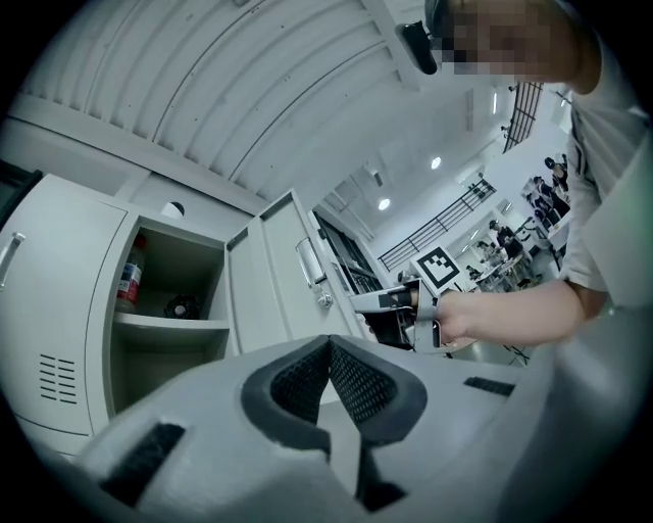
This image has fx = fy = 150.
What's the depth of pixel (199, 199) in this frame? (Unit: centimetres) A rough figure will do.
93
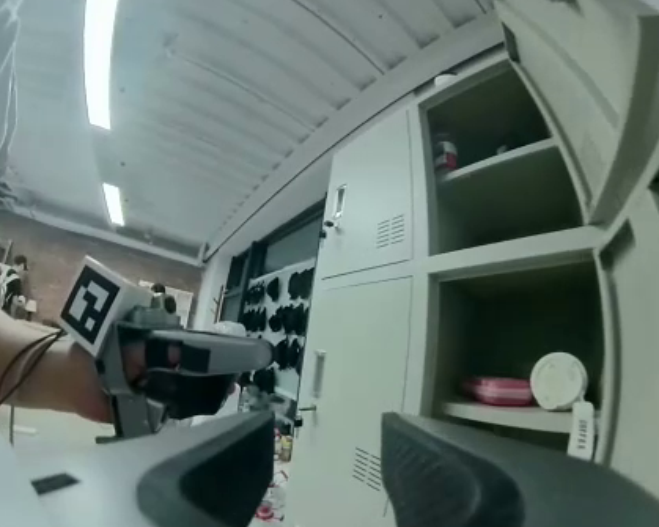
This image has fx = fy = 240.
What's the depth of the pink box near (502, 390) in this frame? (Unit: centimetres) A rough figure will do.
30
